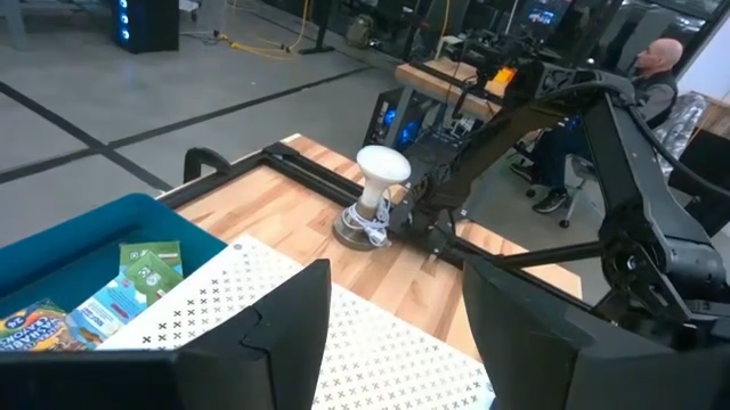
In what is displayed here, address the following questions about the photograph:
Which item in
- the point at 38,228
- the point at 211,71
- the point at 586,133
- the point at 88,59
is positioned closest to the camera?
the point at 586,133

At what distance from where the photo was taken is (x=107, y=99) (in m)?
2.53

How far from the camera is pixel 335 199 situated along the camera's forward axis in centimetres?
77.4

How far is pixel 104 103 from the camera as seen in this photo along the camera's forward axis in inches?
97.71

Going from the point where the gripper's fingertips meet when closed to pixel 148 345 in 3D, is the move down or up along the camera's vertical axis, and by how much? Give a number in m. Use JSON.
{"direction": "down", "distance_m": 0.094}

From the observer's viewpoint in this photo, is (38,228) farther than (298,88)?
No

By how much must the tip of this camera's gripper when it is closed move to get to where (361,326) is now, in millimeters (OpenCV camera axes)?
(-17, 101, 267)

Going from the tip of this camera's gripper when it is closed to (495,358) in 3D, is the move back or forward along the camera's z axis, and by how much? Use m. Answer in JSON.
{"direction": "back", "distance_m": 0.024}

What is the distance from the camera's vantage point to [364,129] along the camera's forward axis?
3295 mm

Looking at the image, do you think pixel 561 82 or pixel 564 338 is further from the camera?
pixel 561 82

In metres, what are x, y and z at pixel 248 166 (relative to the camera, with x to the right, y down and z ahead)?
(-0.250, -0.087, 0.774)

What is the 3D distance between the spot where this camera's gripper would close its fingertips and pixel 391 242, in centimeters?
62.0

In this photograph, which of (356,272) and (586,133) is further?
(356,272)

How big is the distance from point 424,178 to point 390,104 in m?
2.01

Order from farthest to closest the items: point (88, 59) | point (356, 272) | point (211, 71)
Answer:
point (211, 71)
point (88, 59)
point (356, 272)

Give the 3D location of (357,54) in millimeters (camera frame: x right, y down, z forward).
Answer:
(-134, -2094, 4986)

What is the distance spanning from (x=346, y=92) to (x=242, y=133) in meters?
1.61

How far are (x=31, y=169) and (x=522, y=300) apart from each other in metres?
2.45

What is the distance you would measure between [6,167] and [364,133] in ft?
7.55

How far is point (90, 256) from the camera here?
1.644ft

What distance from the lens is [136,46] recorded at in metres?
3.27

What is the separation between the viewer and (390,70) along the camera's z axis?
4866 millimetres

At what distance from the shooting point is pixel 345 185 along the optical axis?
811 millimetres

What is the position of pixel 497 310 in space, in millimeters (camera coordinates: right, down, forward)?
(30, 23, 84)

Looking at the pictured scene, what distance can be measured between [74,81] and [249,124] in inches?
48.74

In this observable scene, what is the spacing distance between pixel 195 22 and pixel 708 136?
5.42 m

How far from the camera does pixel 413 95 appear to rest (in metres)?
1.98
